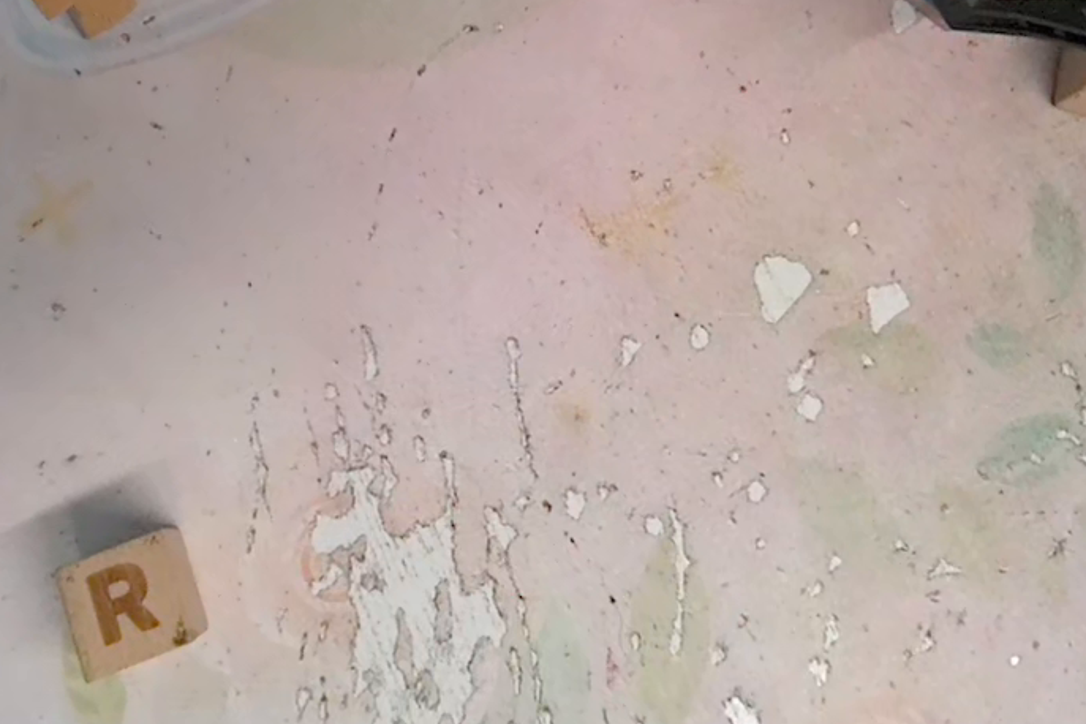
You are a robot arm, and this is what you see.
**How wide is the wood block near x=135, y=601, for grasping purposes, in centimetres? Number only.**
3.4

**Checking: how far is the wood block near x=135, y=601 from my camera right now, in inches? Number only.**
11.2

